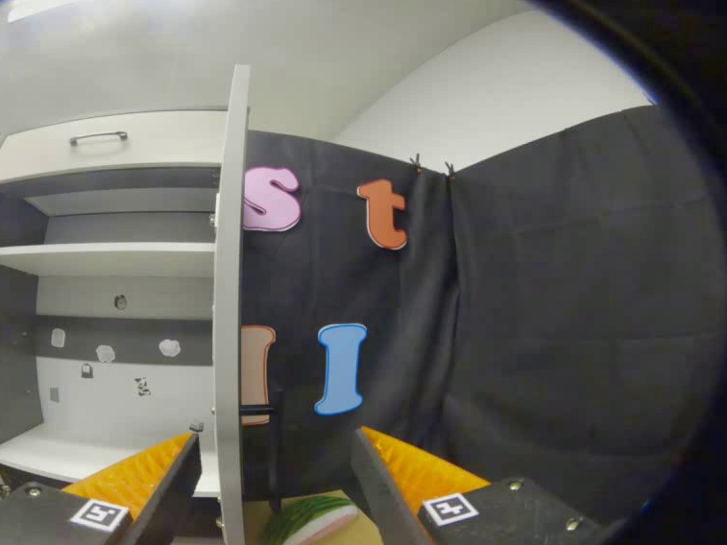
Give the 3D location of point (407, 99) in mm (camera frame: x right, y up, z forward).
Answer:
(336, 1116, 1512)

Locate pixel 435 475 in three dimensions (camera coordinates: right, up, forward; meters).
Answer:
(0.036, -0.086, 0.094)

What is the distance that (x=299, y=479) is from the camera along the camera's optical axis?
68.2 cm

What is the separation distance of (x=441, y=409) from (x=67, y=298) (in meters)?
1.16

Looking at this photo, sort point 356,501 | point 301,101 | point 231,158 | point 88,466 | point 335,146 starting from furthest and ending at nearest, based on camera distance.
point 301,101 > point 335,146 > point 356,501 > point 88,466 > point 231,158

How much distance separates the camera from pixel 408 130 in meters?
1.48

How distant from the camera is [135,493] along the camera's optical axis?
0.06 meters

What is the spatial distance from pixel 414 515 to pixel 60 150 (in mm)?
656

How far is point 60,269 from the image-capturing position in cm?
39.1

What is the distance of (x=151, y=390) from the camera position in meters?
0.54

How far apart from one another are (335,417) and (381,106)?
1.92 metres

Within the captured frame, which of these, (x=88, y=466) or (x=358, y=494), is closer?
(x=88, y=466)

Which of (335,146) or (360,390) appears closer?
(360,390)

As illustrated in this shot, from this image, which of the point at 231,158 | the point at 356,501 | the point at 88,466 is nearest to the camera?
the point at 231,158

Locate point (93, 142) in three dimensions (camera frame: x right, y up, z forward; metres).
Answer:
(-0.420, 0.279, 0.326)

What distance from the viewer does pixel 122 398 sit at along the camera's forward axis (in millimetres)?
492

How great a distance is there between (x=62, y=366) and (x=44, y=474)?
342 mm

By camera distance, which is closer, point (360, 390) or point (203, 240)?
point (203, 240)

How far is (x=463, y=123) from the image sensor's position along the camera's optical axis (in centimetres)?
118.6

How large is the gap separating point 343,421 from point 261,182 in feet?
2.65

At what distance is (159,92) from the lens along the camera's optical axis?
1167 mm

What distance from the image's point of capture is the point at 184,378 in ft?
1.91

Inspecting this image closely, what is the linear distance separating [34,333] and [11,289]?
16.5 cm
